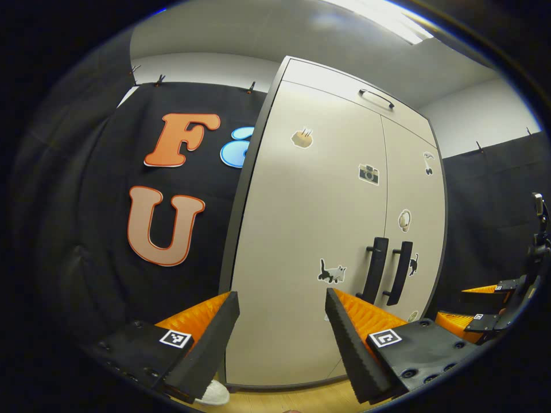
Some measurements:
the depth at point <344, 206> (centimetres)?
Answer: That's 29.1 cm.
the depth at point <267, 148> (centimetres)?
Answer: That's 28.1 cm.
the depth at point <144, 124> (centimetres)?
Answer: That's 61.3 cm.
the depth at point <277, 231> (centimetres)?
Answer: That's 26.4 cm.
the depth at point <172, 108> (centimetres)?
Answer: That's 67.3 cm.
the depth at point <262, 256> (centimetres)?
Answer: That's 25.4 cm.
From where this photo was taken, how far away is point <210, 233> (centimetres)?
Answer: The depth is 63.2 cm.
